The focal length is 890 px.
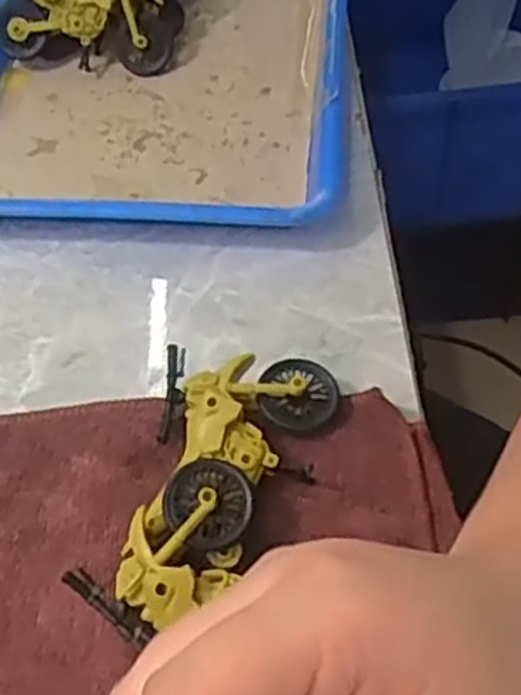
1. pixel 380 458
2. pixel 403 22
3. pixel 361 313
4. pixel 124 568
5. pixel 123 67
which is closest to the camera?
pixel 124 568

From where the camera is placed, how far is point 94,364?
45.0 centimetres

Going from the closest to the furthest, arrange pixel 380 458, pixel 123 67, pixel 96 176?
1. pixel 380 458
2. pixel 96 176
3. pixel 123 67

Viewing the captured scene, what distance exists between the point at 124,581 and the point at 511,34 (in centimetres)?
118.8

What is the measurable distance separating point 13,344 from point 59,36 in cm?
23.5

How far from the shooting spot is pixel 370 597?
0.589 feet

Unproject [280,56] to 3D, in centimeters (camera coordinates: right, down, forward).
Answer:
(1.3, -19.4, 58.4)

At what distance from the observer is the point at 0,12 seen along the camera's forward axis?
0.577m

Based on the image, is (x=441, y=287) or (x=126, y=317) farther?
(x=441, y=287)

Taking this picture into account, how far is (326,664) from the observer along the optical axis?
0.173 meters

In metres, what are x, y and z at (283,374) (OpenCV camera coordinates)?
(0.011, 0.013, 0.425)

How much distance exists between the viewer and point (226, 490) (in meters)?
0.373

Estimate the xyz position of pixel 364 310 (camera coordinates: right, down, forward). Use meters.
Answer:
(0.054, -0.020, 0.465)

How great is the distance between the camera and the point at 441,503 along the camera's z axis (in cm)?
39.0

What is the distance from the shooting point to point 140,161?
21.05 inches

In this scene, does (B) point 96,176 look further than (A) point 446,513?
Yes

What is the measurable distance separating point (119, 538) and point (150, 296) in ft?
0.467

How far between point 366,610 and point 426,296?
123.5 centimetres

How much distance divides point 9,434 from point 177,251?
0.141 m

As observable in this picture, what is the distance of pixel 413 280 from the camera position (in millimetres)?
1338

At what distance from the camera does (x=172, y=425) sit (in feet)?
1.338

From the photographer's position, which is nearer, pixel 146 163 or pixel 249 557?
pixel 249 557

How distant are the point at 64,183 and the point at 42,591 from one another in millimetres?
254
